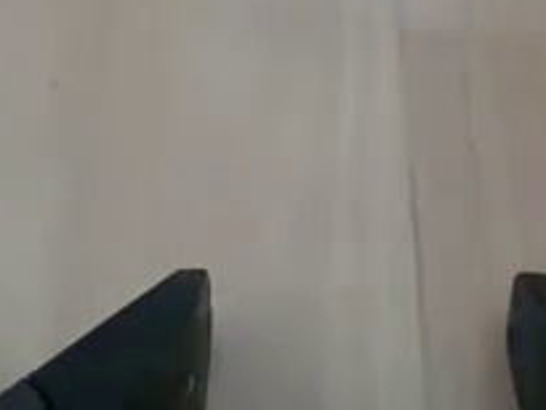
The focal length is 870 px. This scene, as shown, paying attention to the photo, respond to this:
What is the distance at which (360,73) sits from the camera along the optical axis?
13.5 cm

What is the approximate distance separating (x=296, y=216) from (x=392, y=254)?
0.014 meters

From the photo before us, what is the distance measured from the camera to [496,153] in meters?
0.127

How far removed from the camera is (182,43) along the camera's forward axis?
0.455 ft

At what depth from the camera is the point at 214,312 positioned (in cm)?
11.6

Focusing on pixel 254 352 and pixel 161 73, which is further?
pixel 161 73

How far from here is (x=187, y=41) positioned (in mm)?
139

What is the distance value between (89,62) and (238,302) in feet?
0.157

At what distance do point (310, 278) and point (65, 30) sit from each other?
0.193 ft

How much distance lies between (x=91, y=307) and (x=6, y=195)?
22 millimetres

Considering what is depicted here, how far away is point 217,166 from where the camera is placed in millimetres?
127

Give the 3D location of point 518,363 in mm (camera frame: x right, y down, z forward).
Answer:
(29, 19, 105)

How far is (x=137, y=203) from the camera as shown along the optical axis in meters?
0.124

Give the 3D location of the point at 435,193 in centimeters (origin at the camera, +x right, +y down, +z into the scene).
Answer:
(2.3, -0.2, 12.4)

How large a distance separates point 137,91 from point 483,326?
0.062 m

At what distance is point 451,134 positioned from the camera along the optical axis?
0.129 meters

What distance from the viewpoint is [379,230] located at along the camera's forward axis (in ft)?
0.397

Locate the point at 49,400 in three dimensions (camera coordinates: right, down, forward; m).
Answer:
(-0.018, 0.016, 0.072)
